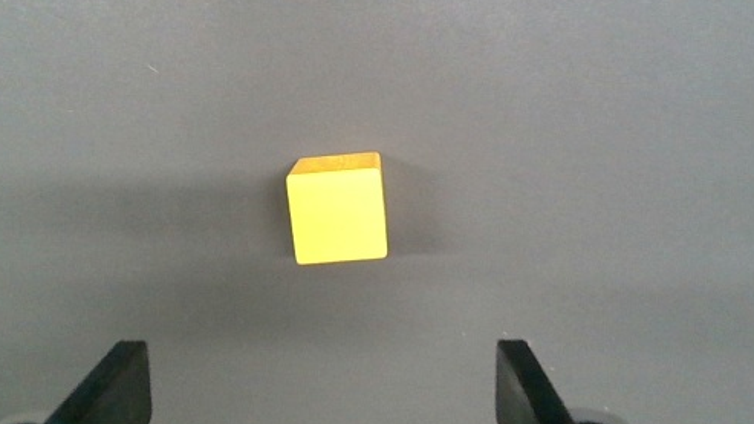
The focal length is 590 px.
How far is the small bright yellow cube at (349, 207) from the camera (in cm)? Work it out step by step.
Actual size ≈ 4.9 cm
Endpoints: (290, 213), (383, 204)
Apparent size = √((383 − 290)² + (213 − 204)²) = 93 px
Depth = focal length × actual size ÷ apparent size = 590 × 4.9 ÷ 93 = 31.1 cm
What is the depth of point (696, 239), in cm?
36.1
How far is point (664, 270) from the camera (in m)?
0.36
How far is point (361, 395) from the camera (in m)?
0.39
